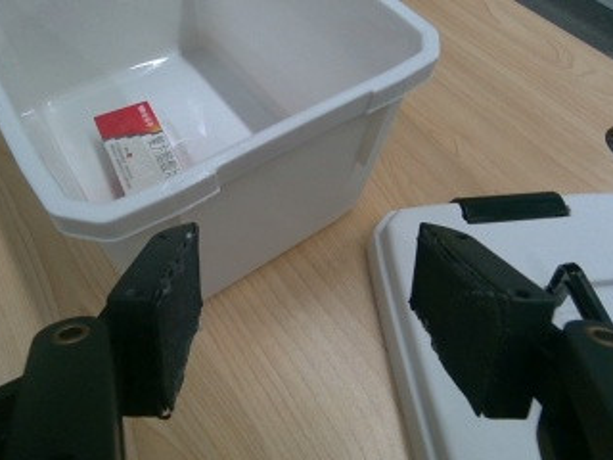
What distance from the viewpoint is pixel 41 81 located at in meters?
0.298

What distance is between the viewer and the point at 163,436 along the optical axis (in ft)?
0.679

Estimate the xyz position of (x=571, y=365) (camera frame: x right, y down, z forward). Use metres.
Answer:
(0.039, 0.020, 0.065)

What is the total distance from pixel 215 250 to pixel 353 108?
89 mm

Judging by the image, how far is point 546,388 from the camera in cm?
7.2

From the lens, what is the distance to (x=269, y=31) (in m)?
0.291

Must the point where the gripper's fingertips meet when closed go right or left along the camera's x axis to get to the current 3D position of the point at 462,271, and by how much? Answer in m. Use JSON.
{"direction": "right", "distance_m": 0.031}

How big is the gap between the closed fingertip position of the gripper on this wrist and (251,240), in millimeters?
105

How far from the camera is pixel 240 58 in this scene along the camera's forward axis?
0.338 metres

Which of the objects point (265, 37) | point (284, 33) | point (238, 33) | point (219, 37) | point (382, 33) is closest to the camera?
point (382, 33)

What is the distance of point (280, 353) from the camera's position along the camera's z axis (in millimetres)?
235

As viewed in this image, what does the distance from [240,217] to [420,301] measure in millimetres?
105

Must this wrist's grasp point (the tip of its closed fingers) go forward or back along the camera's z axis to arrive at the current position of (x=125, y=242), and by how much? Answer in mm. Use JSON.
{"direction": "forward", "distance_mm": 26}

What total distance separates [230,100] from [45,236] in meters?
0.173

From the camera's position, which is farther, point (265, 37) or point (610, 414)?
point (265, 37)

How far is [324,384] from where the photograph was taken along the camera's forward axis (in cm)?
22.9

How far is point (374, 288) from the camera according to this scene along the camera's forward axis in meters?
0.259

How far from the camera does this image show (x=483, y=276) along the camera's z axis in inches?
3.13

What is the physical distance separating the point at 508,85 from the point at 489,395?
0.371m

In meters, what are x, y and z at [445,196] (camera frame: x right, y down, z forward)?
(0.099, -0.024, 0.308)

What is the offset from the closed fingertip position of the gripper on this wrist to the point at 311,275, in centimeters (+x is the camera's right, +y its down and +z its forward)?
(0.3, 2.0, 14.9)

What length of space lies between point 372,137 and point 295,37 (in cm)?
11.1

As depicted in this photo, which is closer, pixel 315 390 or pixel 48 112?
pixel 315 390

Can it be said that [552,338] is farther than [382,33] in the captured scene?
No

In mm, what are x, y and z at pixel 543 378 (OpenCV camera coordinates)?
(39, 25, 72)

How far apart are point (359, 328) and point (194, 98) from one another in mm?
221

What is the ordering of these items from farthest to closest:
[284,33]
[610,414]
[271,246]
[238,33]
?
[238,33]
[284,33]
[271,246]
[610,414]
